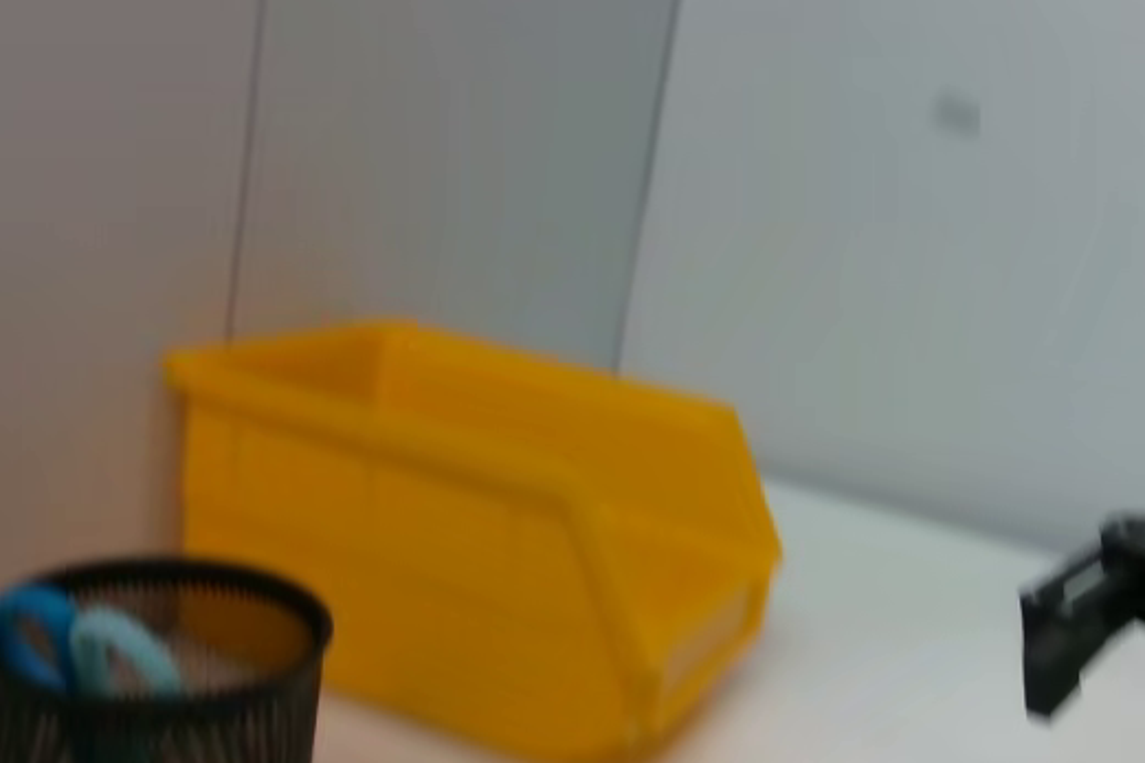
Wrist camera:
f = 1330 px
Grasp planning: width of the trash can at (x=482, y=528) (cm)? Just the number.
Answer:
24.0
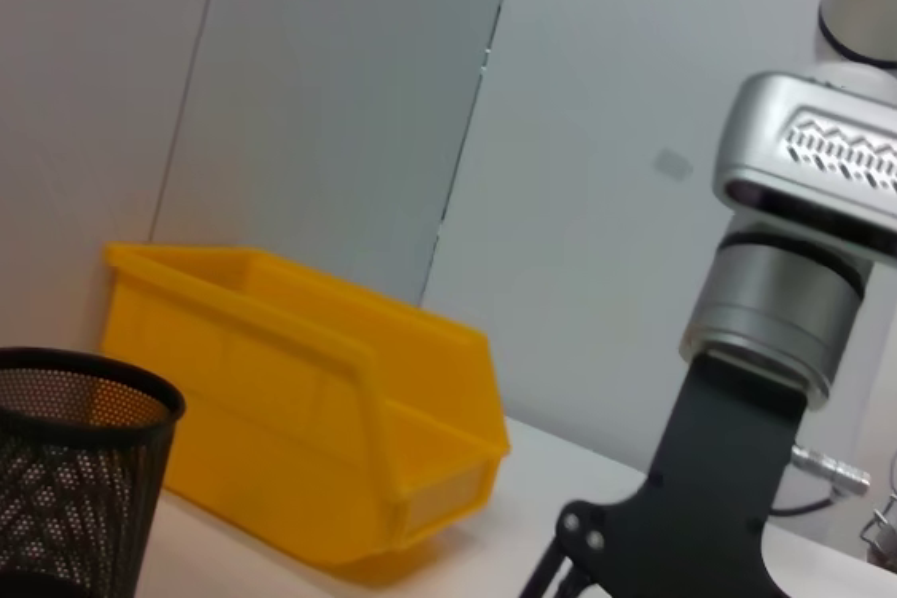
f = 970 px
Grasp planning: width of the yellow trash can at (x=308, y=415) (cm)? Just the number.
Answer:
23.8
